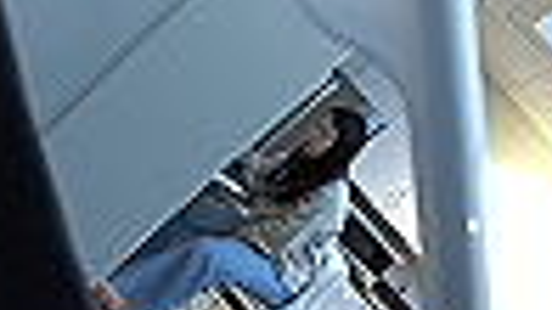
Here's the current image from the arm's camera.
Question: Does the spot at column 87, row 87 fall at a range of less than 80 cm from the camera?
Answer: Yes

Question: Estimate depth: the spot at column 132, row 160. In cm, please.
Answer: 37.3

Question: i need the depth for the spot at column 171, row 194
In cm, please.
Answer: 38.0

